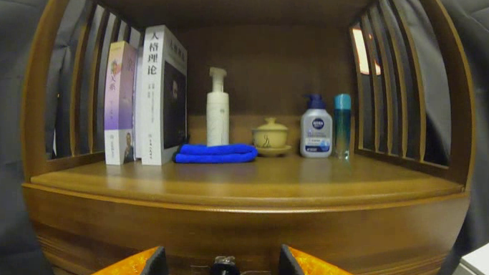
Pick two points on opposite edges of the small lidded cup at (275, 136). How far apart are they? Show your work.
Actual size ≈ 6.9 cm
Opposite edges: (253, 140), (288, 134)
Apparent size = √((288 - 253)² + (140 - 134)²) = 36 px
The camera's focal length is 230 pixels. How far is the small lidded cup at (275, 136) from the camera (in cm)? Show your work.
Depth = focal length × actual size / apparent size = 230 × 6.9 / 36 = 44.1 cm
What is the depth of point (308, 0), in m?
0.353
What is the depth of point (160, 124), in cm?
34.7
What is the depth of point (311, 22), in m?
0.460
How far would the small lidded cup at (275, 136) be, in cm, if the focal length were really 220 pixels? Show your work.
Depth = focal length × actual size / apparent size = 220 × 6.9 / 36 = 42.2 cm
